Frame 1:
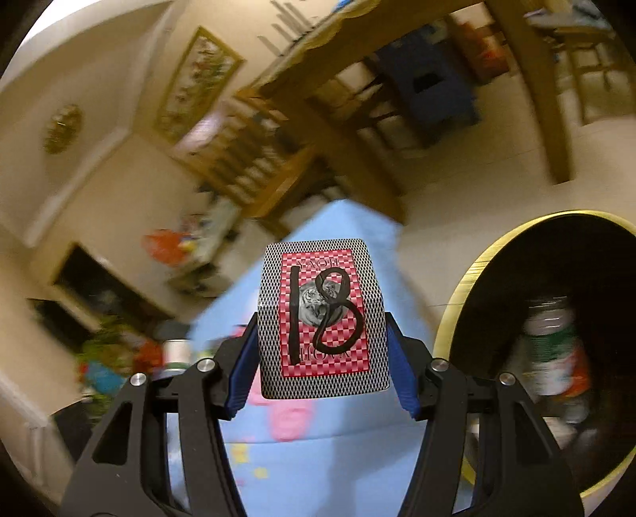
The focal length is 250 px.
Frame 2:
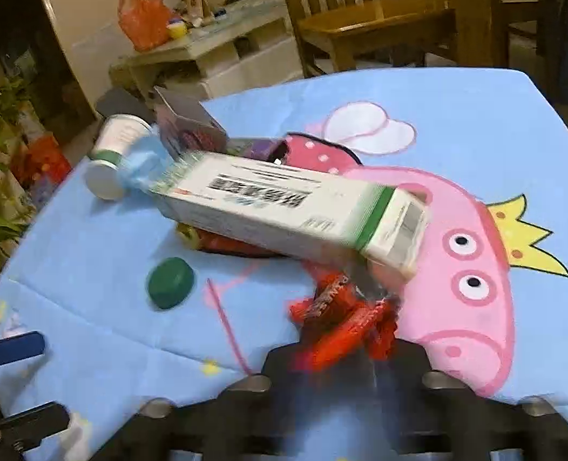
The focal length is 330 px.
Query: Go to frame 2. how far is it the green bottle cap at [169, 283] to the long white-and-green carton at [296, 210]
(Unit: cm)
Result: 9.0 centimetres
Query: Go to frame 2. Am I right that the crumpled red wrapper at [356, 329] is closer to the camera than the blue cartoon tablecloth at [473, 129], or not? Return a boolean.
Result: true
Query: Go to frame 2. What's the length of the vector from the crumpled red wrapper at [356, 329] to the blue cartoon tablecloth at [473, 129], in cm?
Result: 20.2 centimetres
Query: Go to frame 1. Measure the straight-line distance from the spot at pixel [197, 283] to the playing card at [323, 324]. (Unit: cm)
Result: 233.4 centimetres
